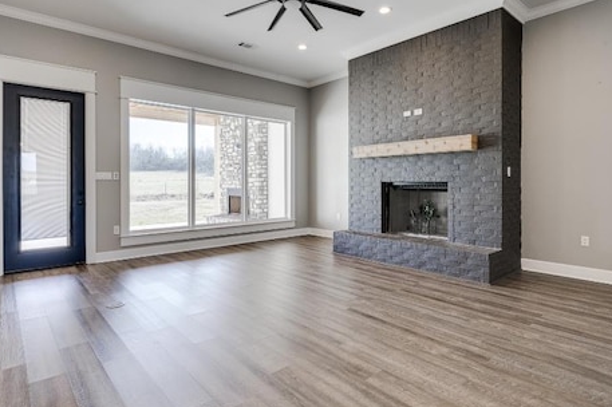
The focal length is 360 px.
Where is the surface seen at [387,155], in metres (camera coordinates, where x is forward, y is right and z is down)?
(5.29, 1.23, -0.72)

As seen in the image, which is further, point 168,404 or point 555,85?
point 555,85

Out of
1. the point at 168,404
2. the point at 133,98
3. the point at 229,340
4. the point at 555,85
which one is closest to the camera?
the point at 168,404

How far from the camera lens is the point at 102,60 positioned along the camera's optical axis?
4.95 meters

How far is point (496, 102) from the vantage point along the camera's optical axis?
4.21 m

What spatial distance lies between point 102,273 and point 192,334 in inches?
94.7

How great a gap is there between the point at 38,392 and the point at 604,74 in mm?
5796

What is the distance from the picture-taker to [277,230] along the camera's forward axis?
7.20 m

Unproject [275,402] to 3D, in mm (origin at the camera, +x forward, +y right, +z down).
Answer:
(1924, -160, 1037)

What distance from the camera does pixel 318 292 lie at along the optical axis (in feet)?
12.2

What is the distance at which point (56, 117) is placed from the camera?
469 centimetres

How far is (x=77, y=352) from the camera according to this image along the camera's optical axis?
2.46 m

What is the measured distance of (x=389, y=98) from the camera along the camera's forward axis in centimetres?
534

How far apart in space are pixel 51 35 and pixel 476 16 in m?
5.46

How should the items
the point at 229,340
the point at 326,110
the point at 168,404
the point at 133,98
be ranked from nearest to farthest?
the point at 168,404
the point at 229,340
the point at 133,98
the point at 326,110

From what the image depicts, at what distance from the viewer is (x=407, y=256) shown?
4737 mm

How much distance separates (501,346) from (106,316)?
312 cm

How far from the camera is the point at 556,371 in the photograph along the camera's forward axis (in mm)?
2216

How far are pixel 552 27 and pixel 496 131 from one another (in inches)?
59.9

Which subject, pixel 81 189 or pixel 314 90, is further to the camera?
pixel 314 90

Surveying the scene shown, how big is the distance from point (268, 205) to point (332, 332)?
4715 millimetres

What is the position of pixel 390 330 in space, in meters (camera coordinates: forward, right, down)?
(2.81, 0.66, 0.97)

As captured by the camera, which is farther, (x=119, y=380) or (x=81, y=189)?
(x=81, y=189)
